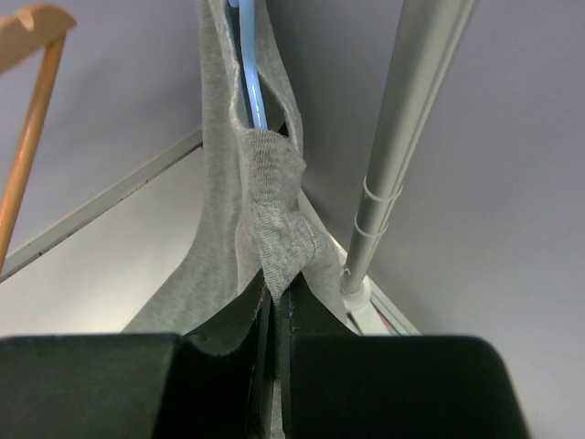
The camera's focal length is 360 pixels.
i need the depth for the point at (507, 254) 259 mm.
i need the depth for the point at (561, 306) 249 mm.
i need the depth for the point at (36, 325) 478 mm.
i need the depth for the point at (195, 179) 558 mm.
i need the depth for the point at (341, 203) 452 mm.
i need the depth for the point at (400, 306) 484 mm.
